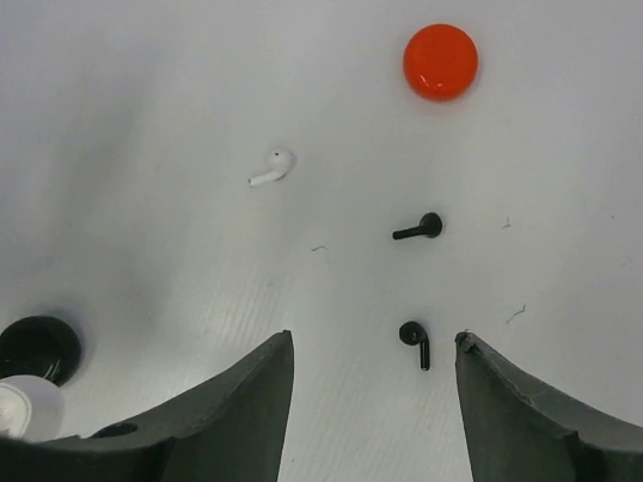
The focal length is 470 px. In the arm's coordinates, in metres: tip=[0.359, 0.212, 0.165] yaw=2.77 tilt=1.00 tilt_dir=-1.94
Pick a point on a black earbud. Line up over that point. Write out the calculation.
Black earbud: at (412, 334)
Going straight down, the gripper lands at: (376, 340)
Offset right in the picture ≈ 0.022 m
Offset up in the picture ≈ 0.004 m
Picture right, in the arm's axes = (cos(yaw), sin(yaw)) = (cos(2.77), sin(2.77)) = (-0.932, 0.363)
Picture up, in the arm's axes = (-sin(yaw), cos(yaw)) = (-0.363, -0.932)
Move = offset right · picture right + offset up · picture up = 0.022 · (-0.932, 0.363) + 0.004 · (-0.363, -0.932) = (-0.022, 0.004) m
New position = tip + move = (0.359, 0.212) + (-0.022, 0.004) = (0.337, 0.216) m
Length of the move = √((-0.022)² + 0.004²) = 0.022 m
Already lined up (within 0.02 m)? 0.022 ≥ 0.02, so no
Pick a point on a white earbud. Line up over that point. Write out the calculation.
White earbud: at (280, 158)
Going straight down, the gripper lands at: (376, 340)
Offset right in the picture ≈ -0.065 m
Offset up in the picture ≈ 0.120 m
Picture right, in the arm's axes = (cos(yaw), sin(yaw)) = (cos(2.77), sin(2.77)) = (-0.932, 0.363)
Picture up, in the arm's axes = (-sin(yaw), cos(yaw)) = (-0.363, -0.932)
Move = offset right · picture right + offset up · picture up = -0.065 · (-0.932, 0.363) + 0.120 · (-0.363, -0.932) = (0.017, -0.135) m
New position = tip + move = (0.359, 0.212) + (0.017, -0.135) = (0.376, 0.077) m
Length of the move = √(0.017² + (-0.135)²) = 0.136 m
Already lined up (within 0.02 m)? 0.136 ≥ 0.02, so no
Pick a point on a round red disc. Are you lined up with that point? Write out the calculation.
Round red disc: at (440, 54)
Going straight down, the gripper lands at: (376, 340)
Offset right in the picture ≈ 0.040 m
Offset up in the picture ≈ 0.183 m
Picture right, in the arm's axes = (cos(yaw), sin(yaw)) = (cos(2.77), sin(2.77)) = (-0.932, 0.363)
Picture up, in the arm's axes = (-sin(yaw), cos(yaw)) = (-0.363, -0.932)
Move = offset right · picture right + offset up · picture up = 0.040 · (-0.932, 0.363) + 0.183 · (-0.363, -0.932) = (-0.104, -0.156) m
New position = tip + move = (0.359, 0.212) + (-0.104, -0.156) = (0.255, 0.056) m
Length of the move = √((-0.104)² + (-0.156)²) = 0.187 m
Lined up (within 0.02 m)? 0.187 ≥ 0.02, so no
